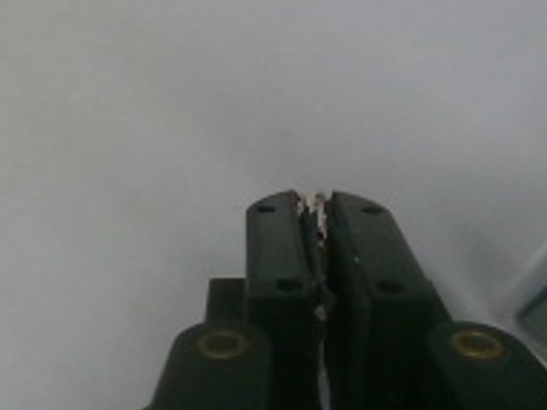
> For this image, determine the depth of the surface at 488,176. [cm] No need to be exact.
about 14 centimeters
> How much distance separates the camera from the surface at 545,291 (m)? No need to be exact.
about 0.13 meters
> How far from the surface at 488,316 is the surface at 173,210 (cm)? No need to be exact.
about 7 centimeters
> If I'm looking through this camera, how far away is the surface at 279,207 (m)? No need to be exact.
about 0.10 meters
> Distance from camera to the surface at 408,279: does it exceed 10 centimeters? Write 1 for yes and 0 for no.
0
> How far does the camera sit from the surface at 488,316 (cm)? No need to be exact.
about 12 centimeters
